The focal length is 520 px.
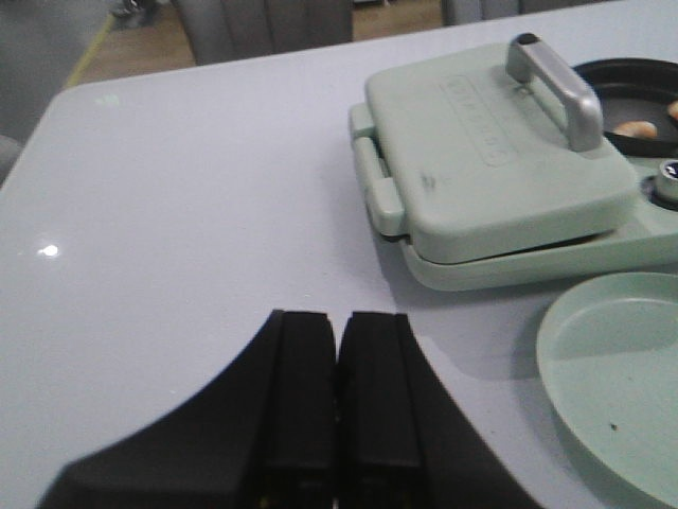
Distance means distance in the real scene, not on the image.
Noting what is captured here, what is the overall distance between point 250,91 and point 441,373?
542 millimetres

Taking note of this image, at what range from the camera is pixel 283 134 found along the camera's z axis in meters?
0.669

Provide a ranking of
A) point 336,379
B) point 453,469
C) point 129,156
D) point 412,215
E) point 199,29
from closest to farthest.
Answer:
point 453,469, point 336,379, point 412,215, point 129,156, point 199,29

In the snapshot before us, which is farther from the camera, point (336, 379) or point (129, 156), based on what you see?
point (129, 156)

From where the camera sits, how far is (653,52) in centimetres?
72.8

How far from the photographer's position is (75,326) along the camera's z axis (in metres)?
0.450

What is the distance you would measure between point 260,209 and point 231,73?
0.371 m

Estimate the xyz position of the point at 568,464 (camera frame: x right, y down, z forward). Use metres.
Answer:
(0.140, 0.143, 0.321)

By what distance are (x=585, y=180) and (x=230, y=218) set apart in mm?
337

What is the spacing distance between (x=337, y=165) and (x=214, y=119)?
22.1 centimetres

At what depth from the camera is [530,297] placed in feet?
1.391

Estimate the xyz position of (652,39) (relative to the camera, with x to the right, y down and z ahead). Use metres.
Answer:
(0.452, -0.277, 0.758)

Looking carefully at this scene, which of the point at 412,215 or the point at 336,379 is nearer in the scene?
the point at 336,379

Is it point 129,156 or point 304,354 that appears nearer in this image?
point 304,354

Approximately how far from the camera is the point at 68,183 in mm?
629

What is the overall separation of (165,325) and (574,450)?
1.049 feet

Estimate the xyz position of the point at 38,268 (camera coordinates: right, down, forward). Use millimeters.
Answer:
(-296, 37, 514)

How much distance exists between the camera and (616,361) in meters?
0.365

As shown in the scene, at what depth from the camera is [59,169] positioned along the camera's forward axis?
0.657 m

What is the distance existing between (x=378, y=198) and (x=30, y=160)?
0.514 m

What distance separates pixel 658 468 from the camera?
1.009ft

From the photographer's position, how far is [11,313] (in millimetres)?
471

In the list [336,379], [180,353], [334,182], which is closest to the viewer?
[336,379]
